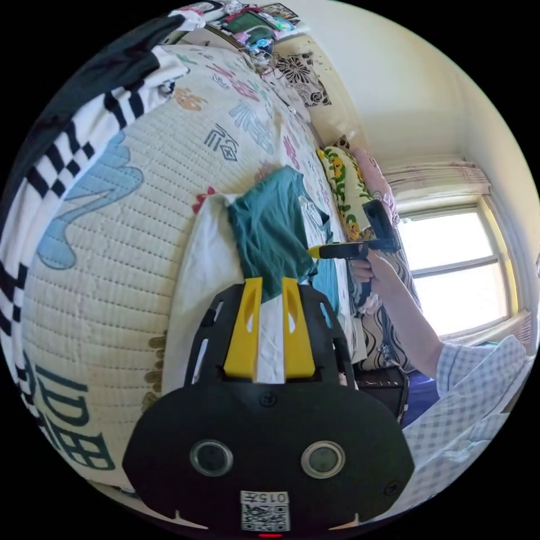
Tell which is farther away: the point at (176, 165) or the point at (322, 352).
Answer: The point at (176, 165).
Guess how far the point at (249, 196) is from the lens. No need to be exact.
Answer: About 201mm.
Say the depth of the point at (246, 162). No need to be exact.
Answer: About 221mm.
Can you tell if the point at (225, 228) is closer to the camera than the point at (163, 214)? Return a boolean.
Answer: False
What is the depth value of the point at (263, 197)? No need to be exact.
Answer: About 231mm.
